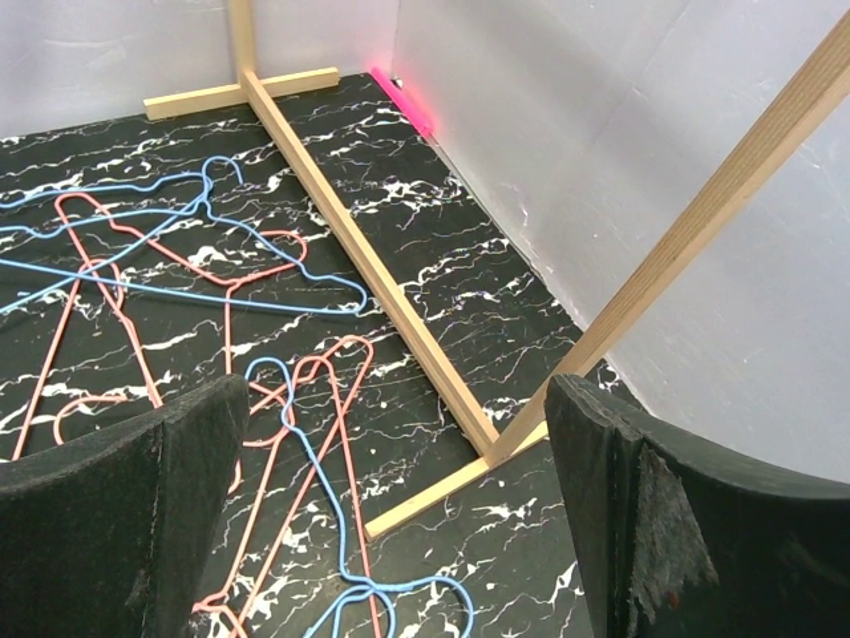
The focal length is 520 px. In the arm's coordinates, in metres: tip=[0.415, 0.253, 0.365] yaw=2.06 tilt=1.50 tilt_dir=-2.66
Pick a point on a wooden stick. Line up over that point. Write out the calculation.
Wooden stick: pixel (818, 87)
Spot straight below the gripper: (334, 587)
Gap right in the image ≈ 0.125 m
Gap up in the image ≈ 0.084 m
Image right, in the arm's axes = (cos(yaw), sin(yaw)) = (cos(2.06), sin(2.06)) = (-0.470, 0.883)
Image up, in the arm's axes = (-sin(yaw), cos(yaw)) = (-0.883, -0.470)
Move = gap right * image right + gap up * image up = 0.125 * (-0.470, 0.883) + 0.084 * (-0.883, -0.470) = (-0.133, 0.071) m
New position = tip + move = (0.415, 0.253) + (-0.133, 0.071) = (0.282, 0.324) m
Distance to move = sqrt((-0.133)^2 + 0.071^2) = 0.151 m
Lined up to begin with (within 0.02 m)? 0.151 >= 0.02, so no
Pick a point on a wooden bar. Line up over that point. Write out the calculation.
Wooden bar: pixel (470, 418)
Spot straight below the gripper: (334, 587)
Gap right in the image ≈ 0.113 m
Gap up in the image ≈ 0.139 m
Image right, in the arm's axes = (cos(yaw), sin(yaw)) = (cos(2.06), sin(2.06)) = (-0.470, 0.883)
Image up, in the arm's axes = (-sin(yaw), cos(yaw)) = (-0.883, -0.470)
Move = gap right * image right + gap up * image up = 0.113 * (-0.470, 0.883) + 0.139 * (-0.883, -0.470) = (-0.176, 0.034) m
New position = tip + move = (0.415, 0.253) + (-0.176, 0.034) = (0.239, 0.287) m
Distance to move = sqrt((-0.176)^2 + 0.034^2) = 0.179 m
Lined up to begin with (within 0.02 m)? 0.179 >= 0.02, so no
